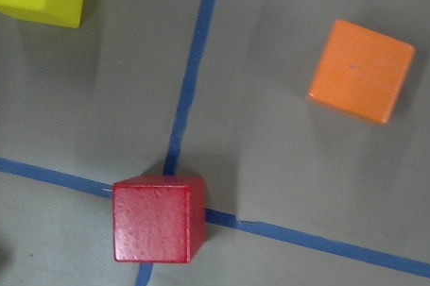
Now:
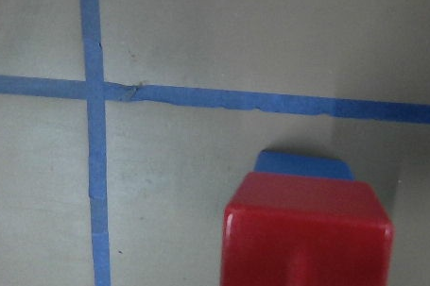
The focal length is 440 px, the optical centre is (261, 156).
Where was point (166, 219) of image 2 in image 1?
out of view
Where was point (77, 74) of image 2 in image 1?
out of view
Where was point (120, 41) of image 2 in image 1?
out of view
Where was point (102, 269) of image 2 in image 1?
out of view
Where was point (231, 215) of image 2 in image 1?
out of view
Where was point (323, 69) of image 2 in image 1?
out of view
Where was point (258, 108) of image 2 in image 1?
out of view
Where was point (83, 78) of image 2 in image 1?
out of view
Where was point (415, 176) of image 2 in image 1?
out of view
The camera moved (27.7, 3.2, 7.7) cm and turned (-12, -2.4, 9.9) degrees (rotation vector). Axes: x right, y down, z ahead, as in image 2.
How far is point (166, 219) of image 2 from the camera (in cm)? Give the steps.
Match in image 1: out of view, so can't triangulate
Depth by eye ≈ 25.4 cm
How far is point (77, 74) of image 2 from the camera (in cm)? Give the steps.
Match in image 1: out of view, so can't triangulate
Depth by eye ≈ 23.4 cm
